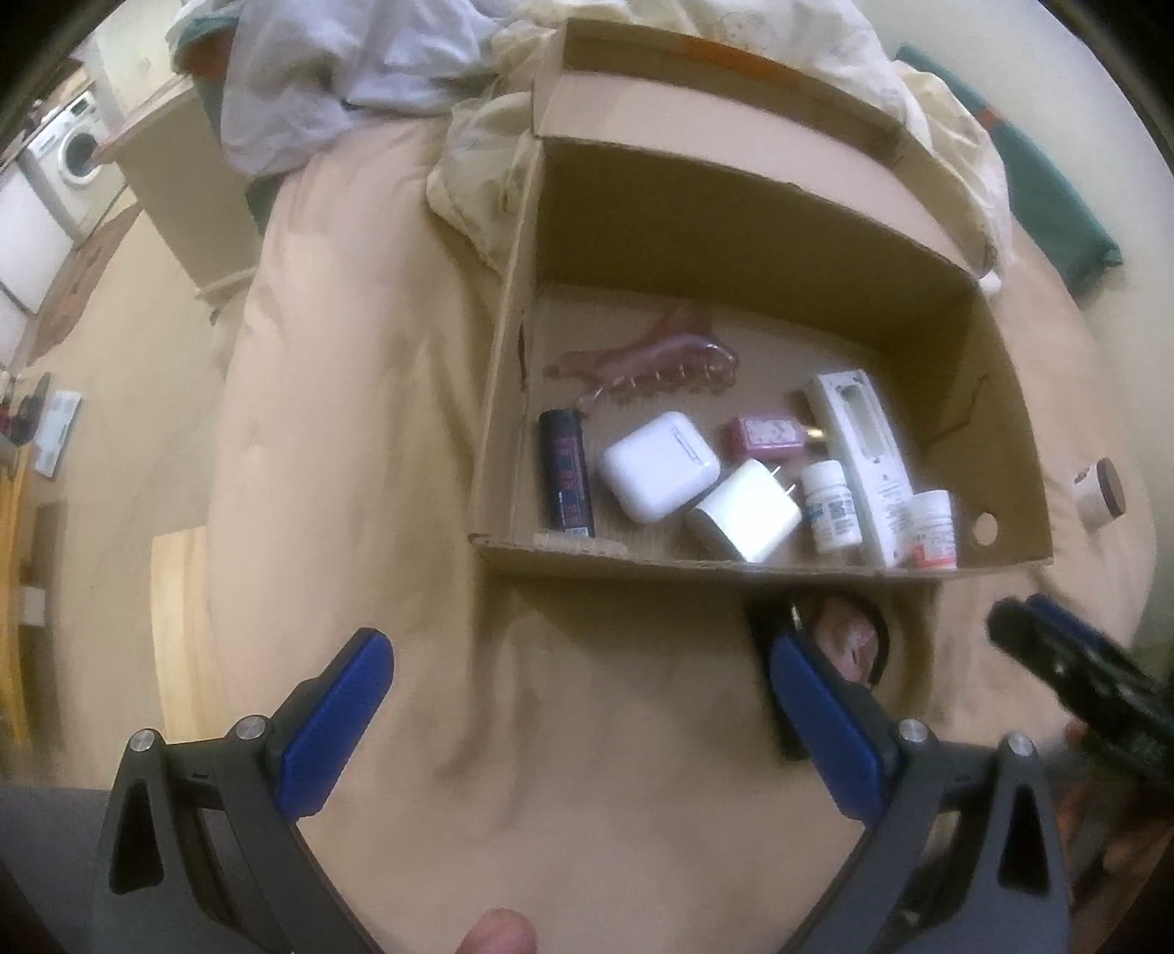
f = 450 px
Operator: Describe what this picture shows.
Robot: A gripper with blue pads is in front of an open cardboard box of small personal items, which sits on a bed with a beige sheet, with a washing machine in the background.
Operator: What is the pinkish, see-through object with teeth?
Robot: It is a hair claw clip.
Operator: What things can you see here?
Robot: An open cardboard box, a hair claw clip, a white earbud case, a white plug adapter, a pink bottle, two small white bottles, a dark tube, a long white box, bedding and a washing machine.
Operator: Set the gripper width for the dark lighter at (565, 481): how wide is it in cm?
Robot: It measures about 2.2 cm.
